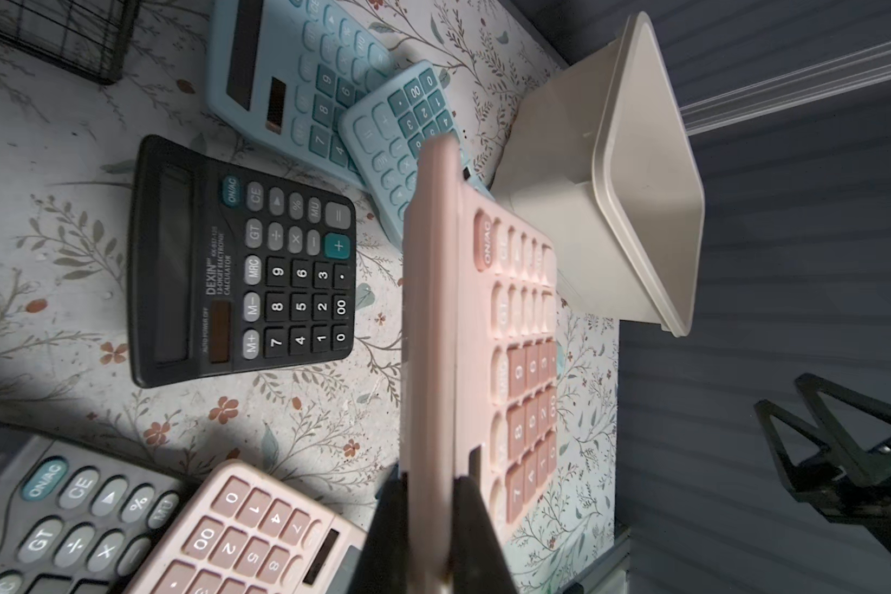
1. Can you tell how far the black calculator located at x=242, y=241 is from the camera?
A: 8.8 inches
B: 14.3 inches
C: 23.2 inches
A
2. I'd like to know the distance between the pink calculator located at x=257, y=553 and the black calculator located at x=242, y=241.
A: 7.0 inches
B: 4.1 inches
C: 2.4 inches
A
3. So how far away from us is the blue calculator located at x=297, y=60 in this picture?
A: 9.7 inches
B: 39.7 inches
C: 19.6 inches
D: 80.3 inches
A
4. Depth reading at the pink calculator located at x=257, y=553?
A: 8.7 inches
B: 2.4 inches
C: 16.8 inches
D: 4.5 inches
A
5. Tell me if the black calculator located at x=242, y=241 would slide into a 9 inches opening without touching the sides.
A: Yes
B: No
A
